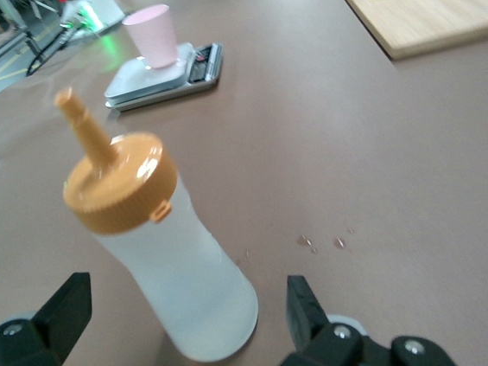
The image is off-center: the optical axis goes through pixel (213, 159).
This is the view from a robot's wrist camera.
Taking the point where the gripper's fingers meet when closed as the origin, give the x, y, z location of the pink cup in cm along the camera axes, x forward, y left, z up. (35.1, 8.9, 26.6)
quick one: x, y, z of the bottle from the camera in cm? axes x forward, y left, z up. (13.9, 3.6, -1.4)
